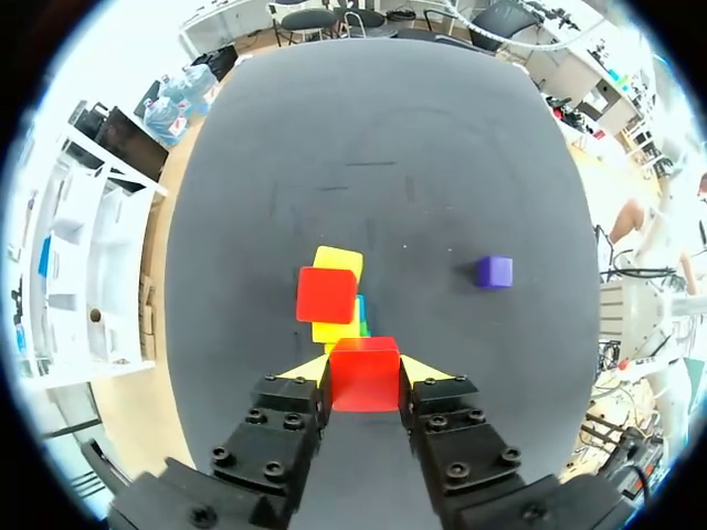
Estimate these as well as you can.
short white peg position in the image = Not in the image
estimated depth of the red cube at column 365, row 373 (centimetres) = 10
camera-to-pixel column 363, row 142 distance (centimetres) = 27
